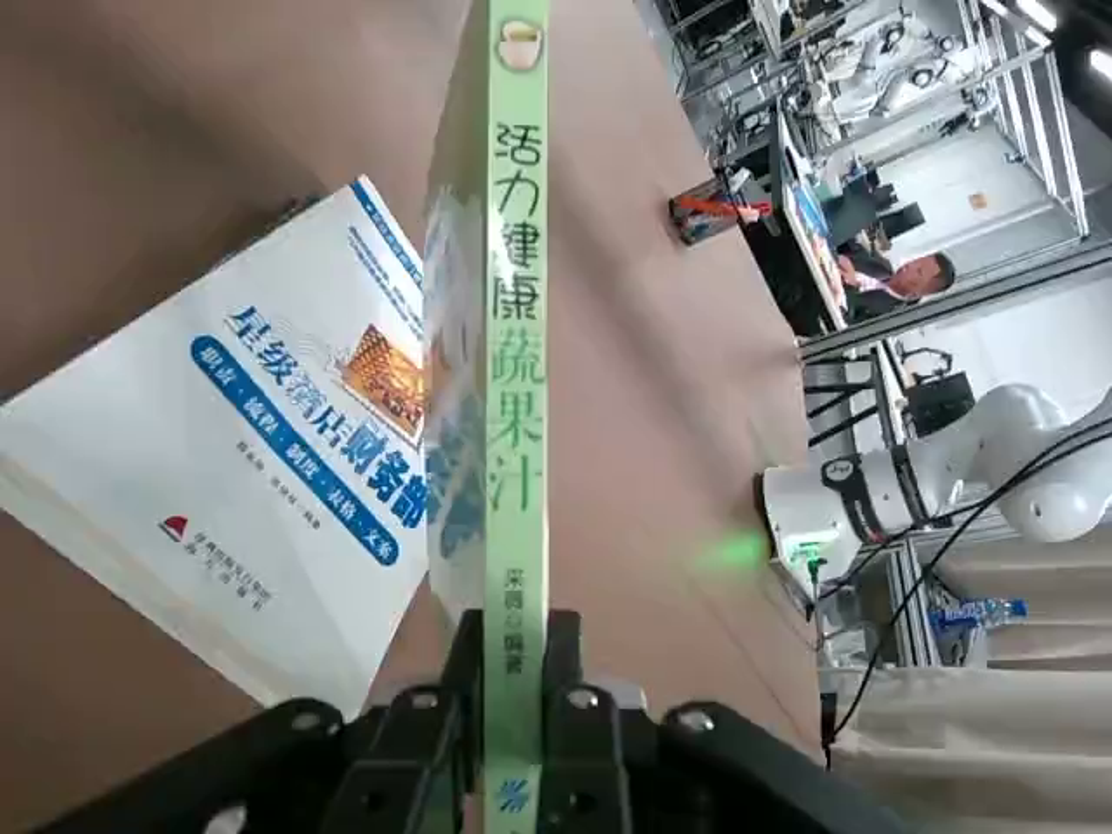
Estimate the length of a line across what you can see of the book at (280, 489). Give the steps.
True size ≈ 17.5 cm
Endpoints: (160, 304), (384, 650)
Apparent size = √((384 - 160)² + (650 - 304)²) = 412 px
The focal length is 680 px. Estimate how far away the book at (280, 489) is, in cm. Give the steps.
Depth = focal length × true size / apparent size = 680 × 17.5 / 412 = 28.9 cm
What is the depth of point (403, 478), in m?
0.347
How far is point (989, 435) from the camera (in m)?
0.872
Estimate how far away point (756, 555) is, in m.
0.914
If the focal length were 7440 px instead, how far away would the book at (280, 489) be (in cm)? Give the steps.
Depth = focal length × true size / apparent size = 7440 × 17.5 / 412 = 316.0 cm
